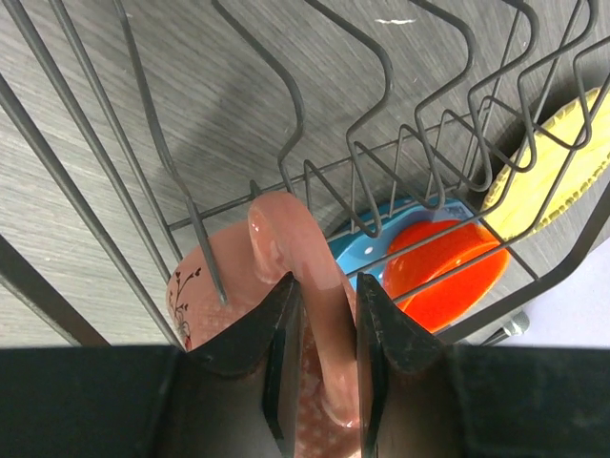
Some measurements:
What is the true 3D distance from the spot at pixel (x=60, y=116) to the spot at pixel (x=84, y=250)? 7.7 centimetres
In the actual world, the spot at pixel (x=217, y=44) is how far from the spot at pixel (x=518, y=160)? 25.6 centimetres
am i right that the spot at pixel (x=60, y=116) is further from camera than the spot at pixel (x=84, y=250) No
Depth to the spot at pixel (x=217, y=44), please. 18.1 centimetres
Say the depth of the spot at pixel (x=518, y=160). 32.3 centimetres
Estimate, in the real 3D scene, the distance from the spot at pixel (x=40, y=177) to the spot at pixel (x=156, y=214). 5.4 centimetres
Estimate depth: the spot at pixel (x=191, y=77). 18.6 centimetres
Is the spot at pixel (x=40, y=177) in front of the spot at pixel (x=156, y=214), as seen from the camera? Yes
